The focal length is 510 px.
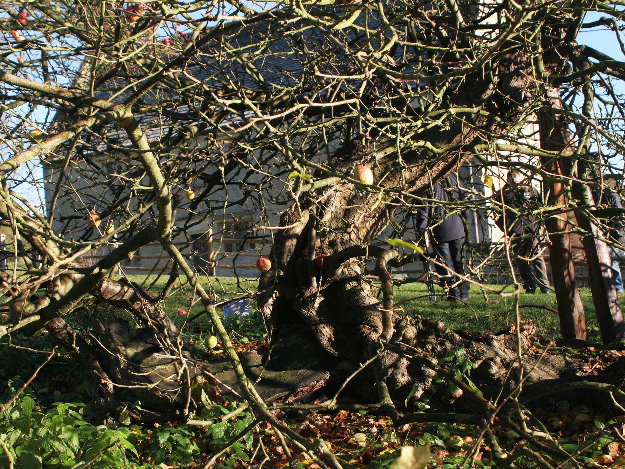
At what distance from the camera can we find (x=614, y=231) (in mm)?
4552

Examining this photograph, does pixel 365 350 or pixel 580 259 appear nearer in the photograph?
pixel 365 350

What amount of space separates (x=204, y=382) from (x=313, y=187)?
147 centimetres

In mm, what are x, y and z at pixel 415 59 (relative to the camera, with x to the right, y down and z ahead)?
(904, -1539, 4502)

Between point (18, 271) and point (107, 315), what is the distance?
1001mm

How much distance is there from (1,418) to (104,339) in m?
0.74

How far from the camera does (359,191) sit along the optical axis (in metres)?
3.74

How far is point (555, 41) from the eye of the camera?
4219 millimetres

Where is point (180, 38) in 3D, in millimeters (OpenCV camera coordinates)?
(-1190, -1774, 4690)

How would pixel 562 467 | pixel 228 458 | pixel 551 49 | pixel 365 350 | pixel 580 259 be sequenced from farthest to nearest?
pixel 580 259 → pixel 551 49 → pixel 365 350 → pixel 228 458 → pixel 562 467

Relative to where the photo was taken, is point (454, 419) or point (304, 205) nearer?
point (454, 419)

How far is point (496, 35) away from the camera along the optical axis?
12.3 ft

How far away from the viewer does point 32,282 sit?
7.88ft

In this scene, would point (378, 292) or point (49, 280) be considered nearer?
point (49, 280)

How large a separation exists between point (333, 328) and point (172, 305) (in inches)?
154

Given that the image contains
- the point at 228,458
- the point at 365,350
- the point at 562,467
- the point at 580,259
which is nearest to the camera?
the point at 562,467

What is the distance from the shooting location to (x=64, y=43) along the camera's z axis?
4.27m

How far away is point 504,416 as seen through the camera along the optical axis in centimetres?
217

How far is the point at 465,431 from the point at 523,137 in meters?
2.14

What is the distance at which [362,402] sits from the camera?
3.36m

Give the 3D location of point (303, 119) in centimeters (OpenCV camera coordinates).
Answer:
(-7, -97, 432)

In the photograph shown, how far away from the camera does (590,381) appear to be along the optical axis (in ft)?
9.64

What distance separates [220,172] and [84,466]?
2.86 metres
